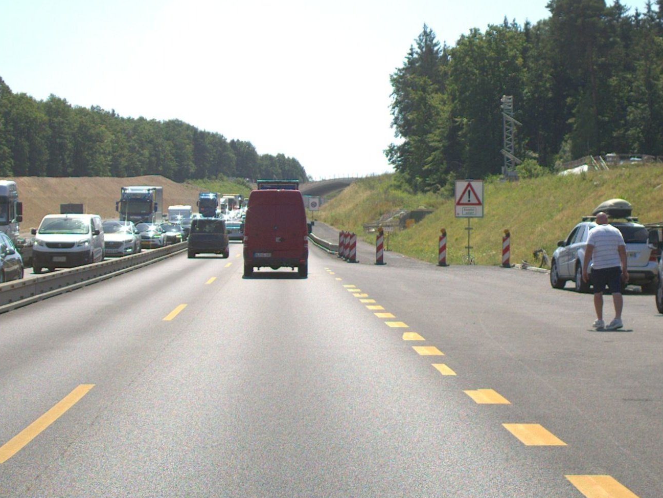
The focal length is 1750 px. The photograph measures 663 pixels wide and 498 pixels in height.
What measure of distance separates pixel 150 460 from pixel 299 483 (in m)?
1.46

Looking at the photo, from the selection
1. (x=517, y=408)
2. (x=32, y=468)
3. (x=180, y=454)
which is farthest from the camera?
(x=517, y=408)

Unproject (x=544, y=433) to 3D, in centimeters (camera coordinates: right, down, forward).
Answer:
(162, 140, 1340)

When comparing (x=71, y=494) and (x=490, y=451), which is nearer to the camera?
(x=71, y=494)

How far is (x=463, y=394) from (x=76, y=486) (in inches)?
257

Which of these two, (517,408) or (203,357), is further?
(203,357)

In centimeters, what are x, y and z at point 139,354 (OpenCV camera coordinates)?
(-228, 125, 2081)

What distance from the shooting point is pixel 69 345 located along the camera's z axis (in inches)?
888

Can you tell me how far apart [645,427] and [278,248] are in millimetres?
38206

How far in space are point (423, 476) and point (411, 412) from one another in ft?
13.2

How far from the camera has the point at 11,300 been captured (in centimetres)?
3059

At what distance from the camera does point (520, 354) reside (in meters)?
21.4

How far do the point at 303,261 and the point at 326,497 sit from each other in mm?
41556

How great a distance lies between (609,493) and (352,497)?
157 cm

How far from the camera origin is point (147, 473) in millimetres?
11074

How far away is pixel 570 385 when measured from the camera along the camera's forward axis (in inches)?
692

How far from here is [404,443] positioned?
12.7 metres

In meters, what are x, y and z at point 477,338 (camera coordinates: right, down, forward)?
(2.07, 1.25, 24.93)

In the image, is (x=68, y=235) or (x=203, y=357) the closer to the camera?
(x=203, y=357)

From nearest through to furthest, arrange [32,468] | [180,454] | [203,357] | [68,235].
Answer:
[32,468]
[180,454]
[203,357]
[68,235]

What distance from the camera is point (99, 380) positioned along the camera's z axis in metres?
17.7

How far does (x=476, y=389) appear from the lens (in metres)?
17.0

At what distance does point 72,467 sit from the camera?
11.4 metres
